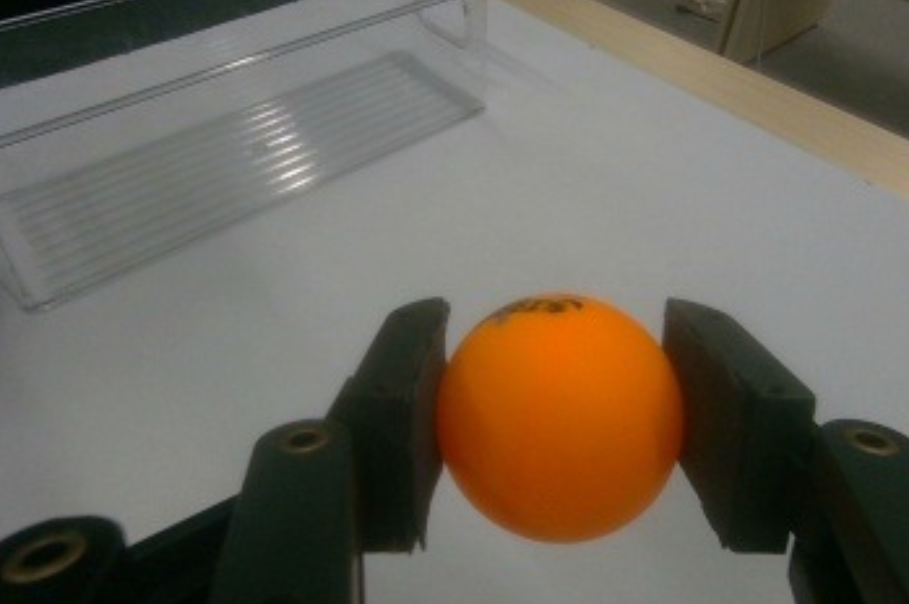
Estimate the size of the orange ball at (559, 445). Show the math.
Physical span ~ 3.4 cm
Edges: (559, 295), (559, 540)
Span in pixels = 540 - 295 = 245 px
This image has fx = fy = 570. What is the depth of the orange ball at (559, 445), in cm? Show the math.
Distance from the camera = focal length * physical span / span in pixels = 570 * 3.4 / 245 = 7.9 cm
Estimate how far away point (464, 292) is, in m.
0.251
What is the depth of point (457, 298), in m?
0.250
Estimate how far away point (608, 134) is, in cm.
32.9
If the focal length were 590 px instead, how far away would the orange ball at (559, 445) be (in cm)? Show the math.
Distance from the camera = focal length * physical span / span in pixels = 590 * 3.4 / 245 = 8.2 cm
